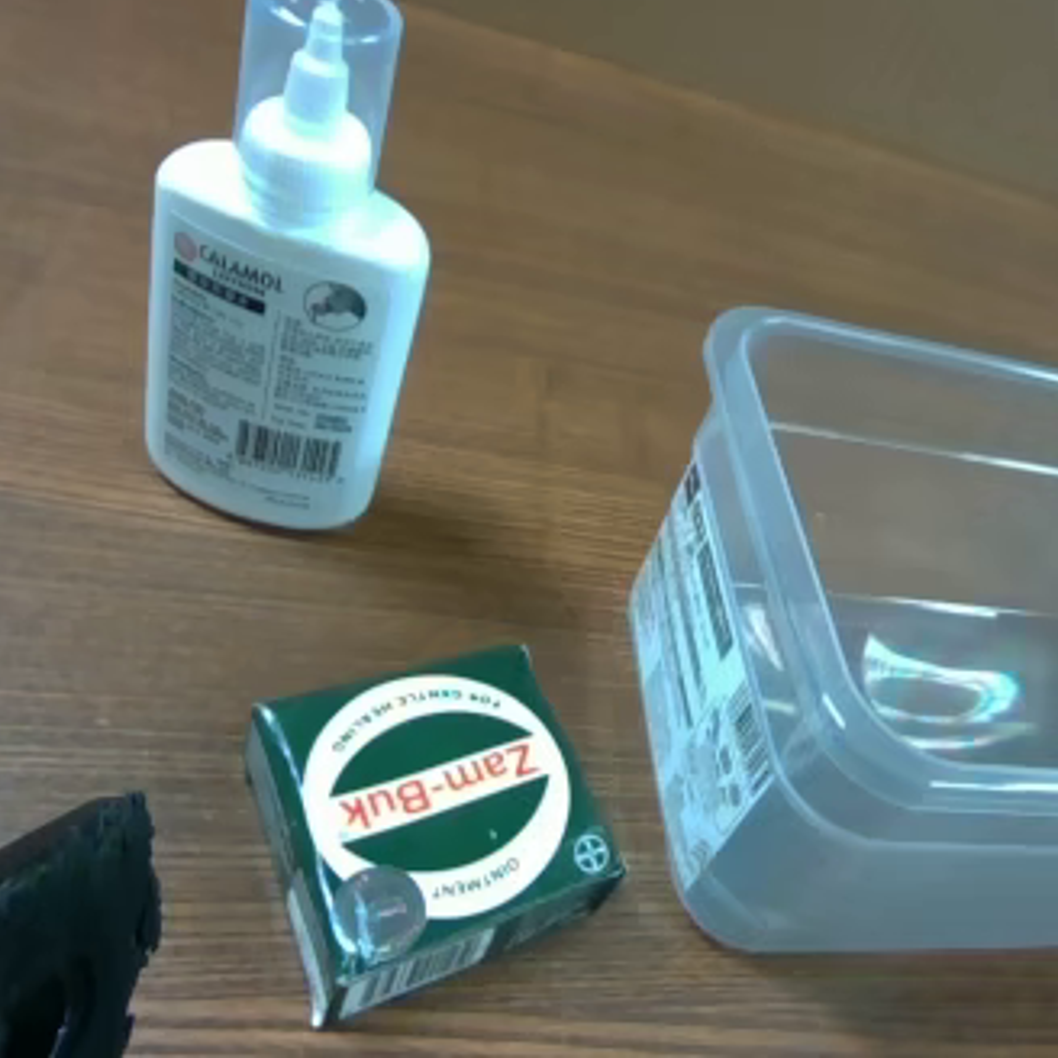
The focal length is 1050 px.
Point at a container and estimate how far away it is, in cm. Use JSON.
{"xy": [1040, 601], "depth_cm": 36.2}
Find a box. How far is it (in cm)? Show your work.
Pixel: (446, 853)
Edge pixels: (279, 869), (584, 786)
Size in the image = √((584 − 279)² + (869 − 786)²) = 316 px
Real size ≈ 6.4 cm
Depth = focal length × real size / size in the image = 1050 × 6.4 / 316 = 21.3 cm
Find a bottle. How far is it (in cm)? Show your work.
Pixel: (288, 256)
Edge pixels: (152, 241), (426, 254)
Size in the image = √((426 − 152)² + (254 − 241)²) = 274 px
Real size ≈ 6.1 cm
Depth = focal length × real size / size in the image = 1050 × 6.1 / 274 = 23.4 cm
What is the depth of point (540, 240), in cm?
43.3
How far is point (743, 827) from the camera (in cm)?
21.7
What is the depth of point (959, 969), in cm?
26.4
